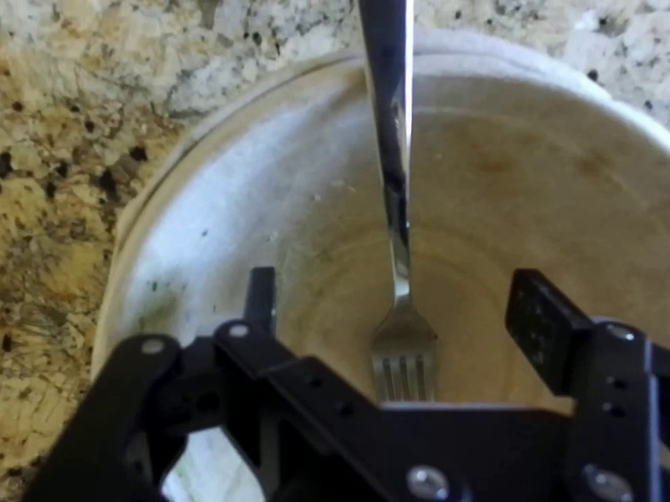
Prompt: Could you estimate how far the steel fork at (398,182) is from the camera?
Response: Its depth is about 16 cm.

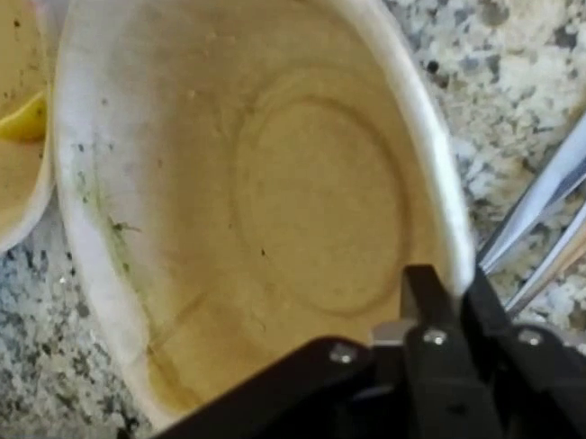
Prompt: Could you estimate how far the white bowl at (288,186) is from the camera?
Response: Its depth is about 24 cm.

